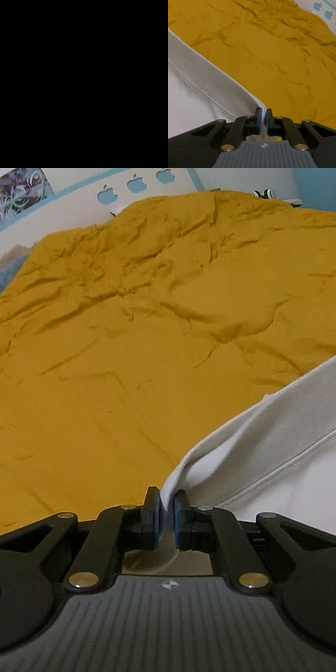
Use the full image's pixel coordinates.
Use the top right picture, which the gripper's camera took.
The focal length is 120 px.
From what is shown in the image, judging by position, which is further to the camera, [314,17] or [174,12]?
[314,17]

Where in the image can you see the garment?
(174, 82)

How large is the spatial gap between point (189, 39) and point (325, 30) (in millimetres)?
1114

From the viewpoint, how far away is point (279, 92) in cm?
29.9

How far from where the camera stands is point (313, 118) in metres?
0.286

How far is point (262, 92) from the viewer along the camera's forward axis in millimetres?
277

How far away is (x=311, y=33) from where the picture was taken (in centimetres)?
86.9

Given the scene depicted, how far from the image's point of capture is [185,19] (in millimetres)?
359

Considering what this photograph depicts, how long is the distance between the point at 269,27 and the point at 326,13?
1.150m

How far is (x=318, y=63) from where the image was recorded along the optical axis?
0.567m

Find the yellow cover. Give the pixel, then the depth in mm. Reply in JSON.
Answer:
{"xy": [266, 44], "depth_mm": 446}

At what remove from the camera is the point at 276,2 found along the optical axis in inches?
38.31

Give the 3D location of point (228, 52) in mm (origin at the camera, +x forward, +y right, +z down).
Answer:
(325, -65, -83)

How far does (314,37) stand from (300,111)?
818 mm

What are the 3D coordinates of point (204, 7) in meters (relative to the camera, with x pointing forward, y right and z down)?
(0.487, -0.237, -0.359)

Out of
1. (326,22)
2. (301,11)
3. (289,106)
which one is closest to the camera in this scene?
(289,106)

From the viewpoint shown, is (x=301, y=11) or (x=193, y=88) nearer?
(x=193, y=88)

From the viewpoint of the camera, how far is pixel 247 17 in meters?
0.585

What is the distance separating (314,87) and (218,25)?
406mm
